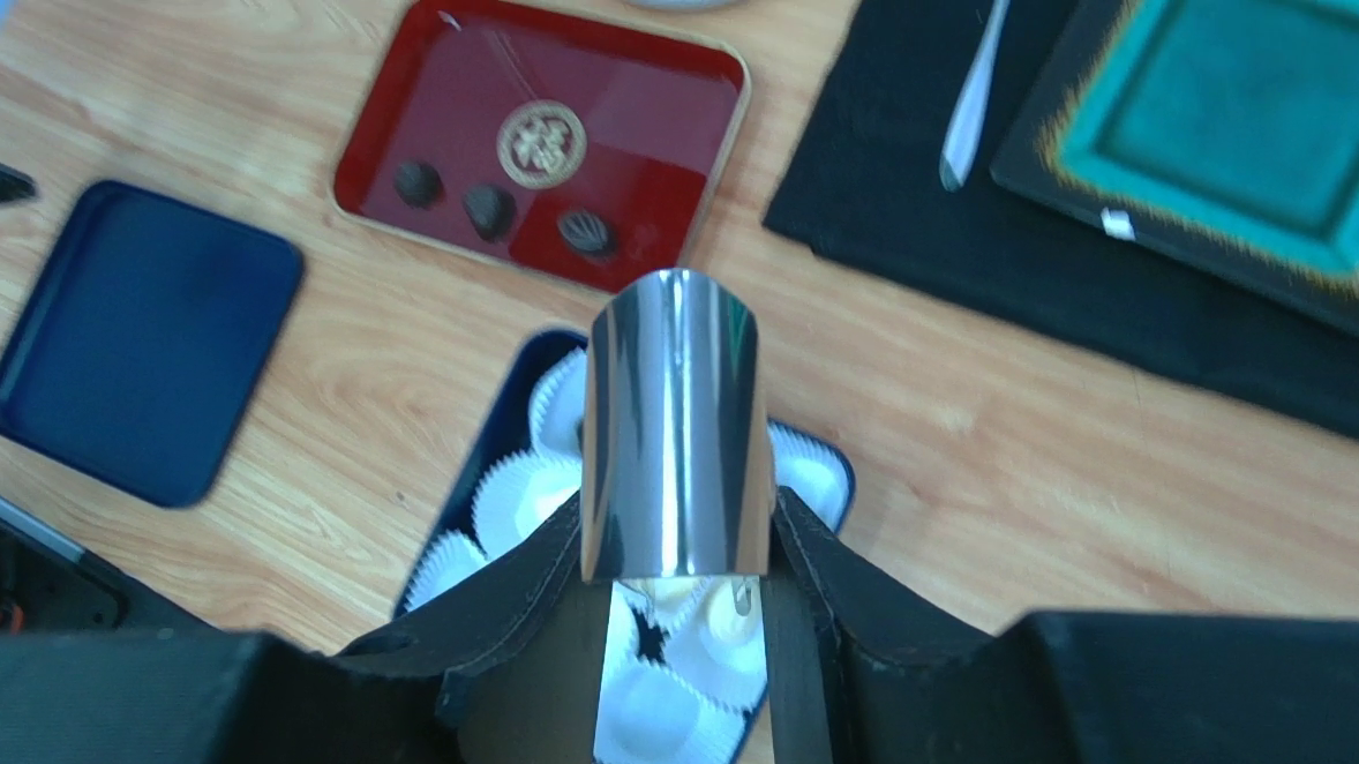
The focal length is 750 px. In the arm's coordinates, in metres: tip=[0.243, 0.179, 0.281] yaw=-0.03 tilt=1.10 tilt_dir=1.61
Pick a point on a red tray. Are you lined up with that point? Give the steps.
Red tray: pixel (647, 140)
Where the gripper would land if lowered straight down: (679, 498)
Offset right in the picture ≈ -0.059 m
Offset up in the picture ≈ 0.242 m
Picture right, in the arm's axes = (cos(yaw), sin(yaw)) = (cos(-0.03), sin(-0.03)) = (1.000, -0.030)
Picture up, in the arm's axes = (-sin(yaw), cos(yaw)) = (0.030, 1.000)
Move = offset right · picture right + offset up · picture up = -0.059 · (1.000, -0.030) + 0.242 · (0.030, 1.000) = (-0.052, 0.244) m
Goal = tip + move = (0.243, 0.179) + (-0.052, 0.244) = (0.191, 0.423) m
Distance to move = √((-0.052)² + 0.244²) = 0.249 m
Lined up (within 0.02 m)? 0.249 ≥ 0.02, so no
